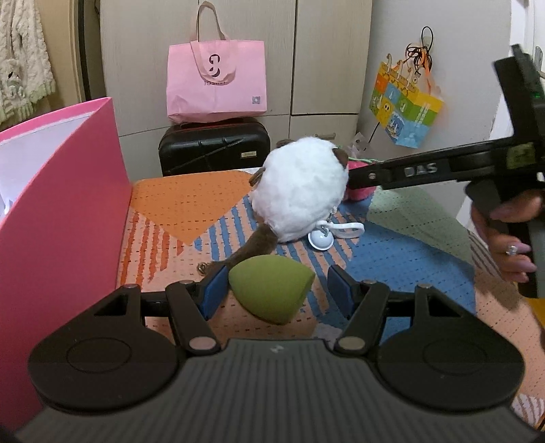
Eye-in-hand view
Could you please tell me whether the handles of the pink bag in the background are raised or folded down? The handles of the pink bag are raised.
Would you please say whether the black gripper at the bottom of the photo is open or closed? The black gripper at the bottom is open.
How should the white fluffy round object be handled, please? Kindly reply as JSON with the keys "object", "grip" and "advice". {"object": "white fluffy round object", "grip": "gentle", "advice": "Hold it around its sides and avoid squeezing it hard or tugging at its surface."}
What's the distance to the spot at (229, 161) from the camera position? 76.4 cm
